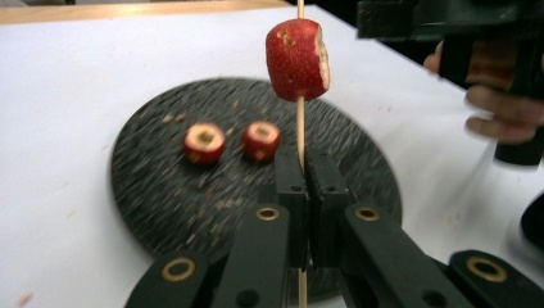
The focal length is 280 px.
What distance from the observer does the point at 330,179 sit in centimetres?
8.3

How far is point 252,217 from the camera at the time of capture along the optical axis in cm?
7.0

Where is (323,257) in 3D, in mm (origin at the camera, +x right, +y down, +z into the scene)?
(14, 29, 78)

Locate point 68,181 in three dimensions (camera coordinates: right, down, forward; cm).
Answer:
(-13.4, 1.8, 18.1)

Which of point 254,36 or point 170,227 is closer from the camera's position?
point 170,227

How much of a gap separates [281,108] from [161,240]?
16.6cm

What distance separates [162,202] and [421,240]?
0.190 meters

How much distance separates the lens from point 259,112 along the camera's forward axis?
26.0 cm

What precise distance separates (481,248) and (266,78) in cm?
26.3

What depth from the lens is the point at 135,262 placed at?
0.156m

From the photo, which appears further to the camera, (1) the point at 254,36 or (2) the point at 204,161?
(1) the point at 254,36

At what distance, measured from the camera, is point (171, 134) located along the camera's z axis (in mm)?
211

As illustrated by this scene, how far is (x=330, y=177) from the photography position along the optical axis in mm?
83

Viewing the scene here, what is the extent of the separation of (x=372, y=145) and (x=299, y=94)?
0.168 meters

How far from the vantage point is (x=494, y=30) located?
0.542ft

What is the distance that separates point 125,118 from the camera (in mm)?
232

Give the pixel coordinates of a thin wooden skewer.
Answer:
[299, 121]

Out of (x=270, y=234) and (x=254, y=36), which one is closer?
(x=270, y=234)
